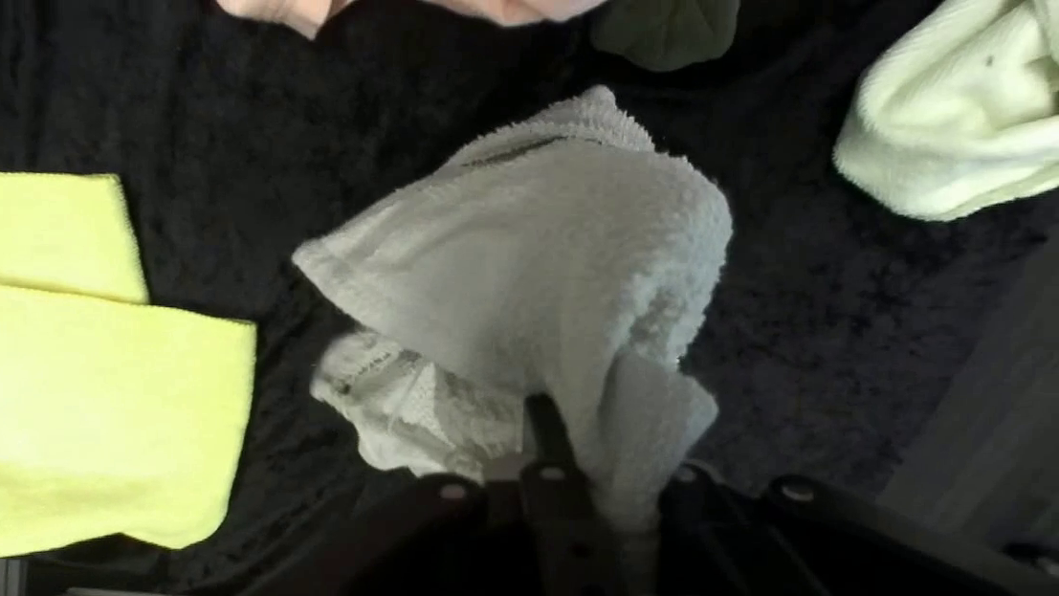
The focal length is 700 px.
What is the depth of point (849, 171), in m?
0.340
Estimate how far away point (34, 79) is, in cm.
31.0
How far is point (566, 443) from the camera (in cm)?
14.3
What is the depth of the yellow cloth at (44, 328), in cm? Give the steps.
Physical size ≈ 18.8 cm
Edges: (44, 175), (44, 548)
Apparent size = 548 − 175 = 373 px
Depth = focal length × physical size / apparent size = 700 × 18.8 / 373 = 35.3 cm
